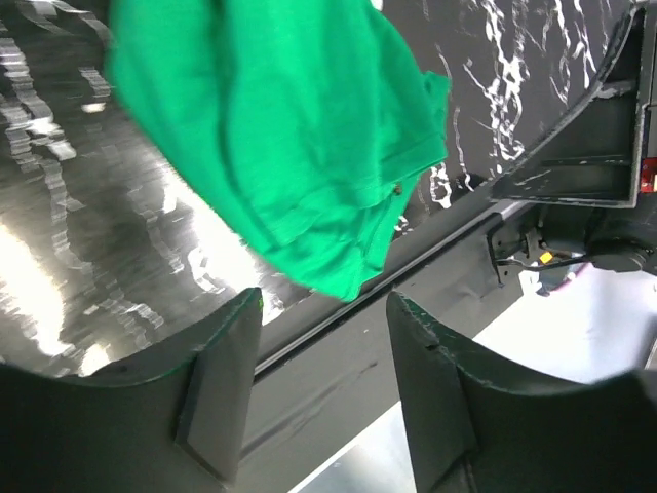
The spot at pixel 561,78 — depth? Somewhere near 460 mm.
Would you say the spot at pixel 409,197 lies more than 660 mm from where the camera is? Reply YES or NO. NO.
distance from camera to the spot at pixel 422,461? About 100 mm.
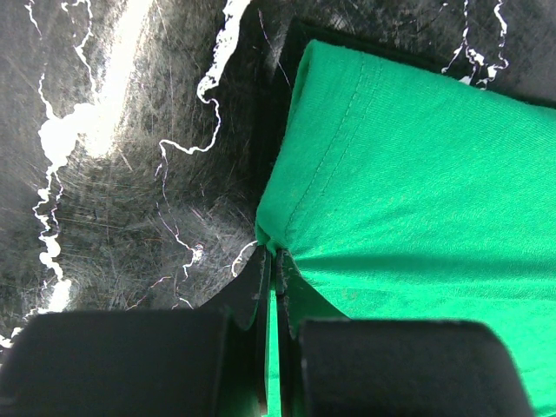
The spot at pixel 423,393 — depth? Somewhere near 29 mm.
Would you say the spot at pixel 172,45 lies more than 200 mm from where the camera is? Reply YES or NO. NO.
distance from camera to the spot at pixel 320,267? About 162 mm.
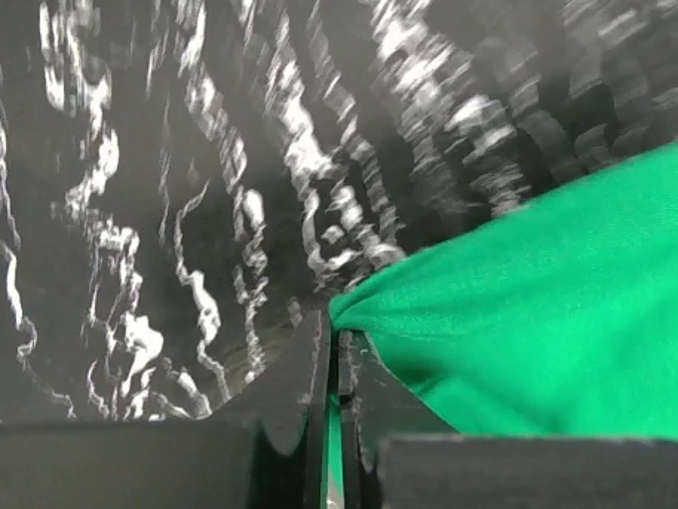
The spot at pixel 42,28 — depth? Somewhere near 473 mm.
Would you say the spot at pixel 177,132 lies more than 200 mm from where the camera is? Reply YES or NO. YES.
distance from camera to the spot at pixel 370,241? About 432 mm.
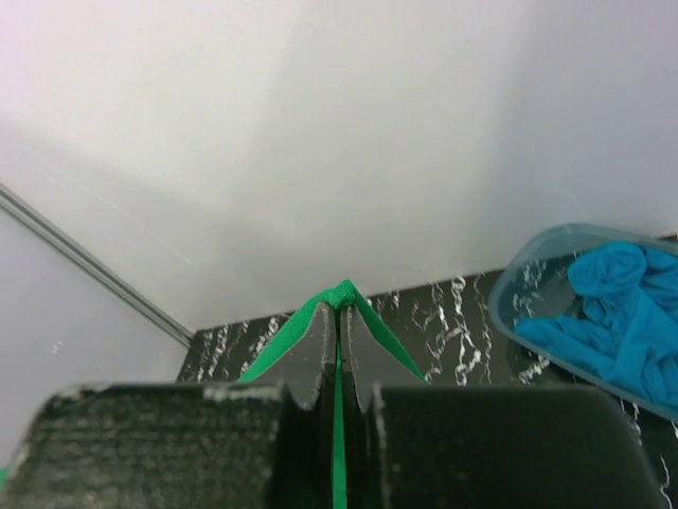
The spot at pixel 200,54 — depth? Somewhere near 571 mm.
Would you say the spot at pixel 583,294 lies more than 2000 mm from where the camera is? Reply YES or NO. NO.
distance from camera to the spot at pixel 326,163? About 683 mm.
